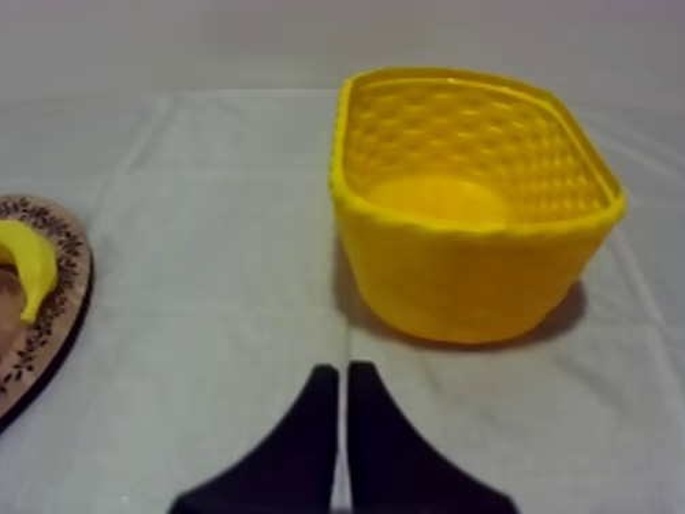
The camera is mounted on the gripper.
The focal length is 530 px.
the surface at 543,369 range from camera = 31.8 centimeters.
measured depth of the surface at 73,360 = 32.4 centimeters.
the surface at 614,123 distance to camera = 57.5 centimeters.
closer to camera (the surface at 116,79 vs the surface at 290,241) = The surface at 290,241.
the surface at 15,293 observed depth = 36.3 centimeters.
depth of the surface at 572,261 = 27.9 centimeters.
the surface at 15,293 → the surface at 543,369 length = 39.2 centimeters.
